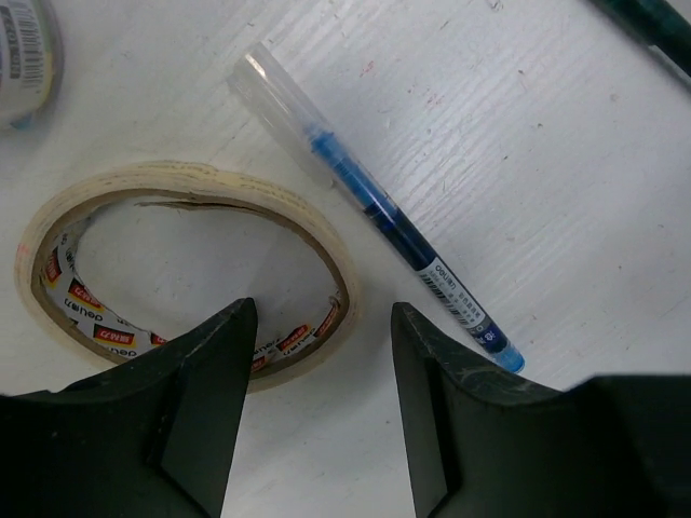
The estimated depth of the surface at [633, 297] from the camera is 15.7 centimetres.
The range from the camera to the surface at [553, 134] is 13.5 centimetres.
Relative to the camera, the surface at [316, 33] sits at a depth of 12.2 centimetres.
Looking at the surface at [92, 112] and the surface at [423, 490], what sits nearer the lens is the surface at [423, 490].
The z-distance from the camera to the surface at [376, 202] is 13.2 centimetres.
The distance from the surface at [316, 33] to the surface at [633, 297] is 14.6 centimetres.
The surface at [553, 134] lies at a distance from the surface at [150, 297] of about 14.6 centimetres.
The 3D distance between the surface at [423, 490] and the surface at [92, 112] comes to 13.9 centimetres.
